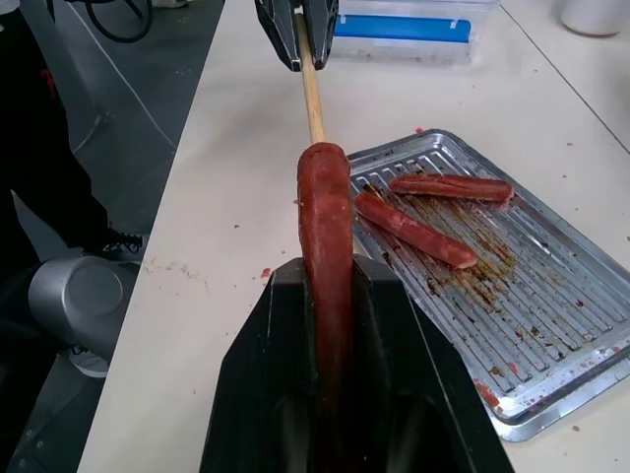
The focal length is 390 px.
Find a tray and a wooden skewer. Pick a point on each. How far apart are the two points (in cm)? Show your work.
Tray: at (535, 317), depth ≈ 22.4 cm
Wooden skewer: at (300, 20), depth ≈ 16.8 cm
Offset across the image ≈ 19.6 cm
Depth offset = 22.4 − 16.8 = 5.6 cm
Straight-line distance = √(offset across the image² + depth offset²) = √(19.6² + 5.6²) = 20.4 cm
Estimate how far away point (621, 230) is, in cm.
26.9
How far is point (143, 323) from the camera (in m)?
0.228
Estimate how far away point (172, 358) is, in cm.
21.5
